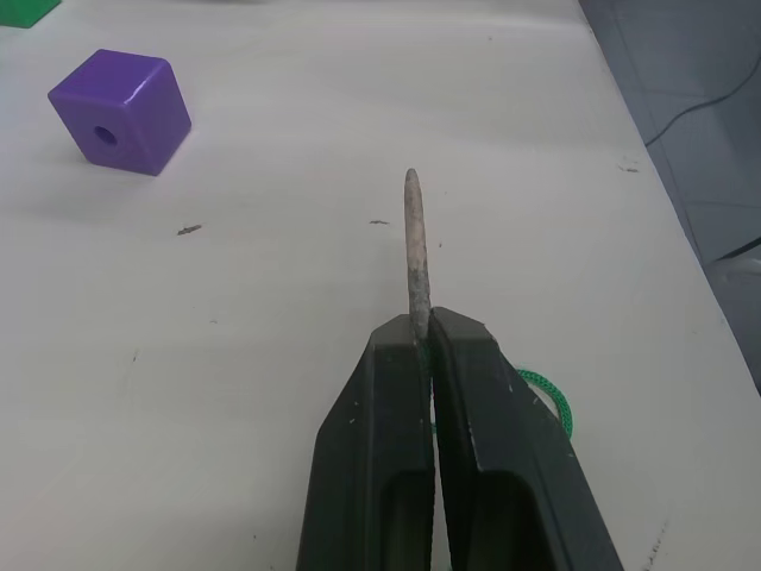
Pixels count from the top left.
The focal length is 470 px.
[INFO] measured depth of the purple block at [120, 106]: 14.8 centimeters
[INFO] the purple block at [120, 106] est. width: 4.1 centimeters
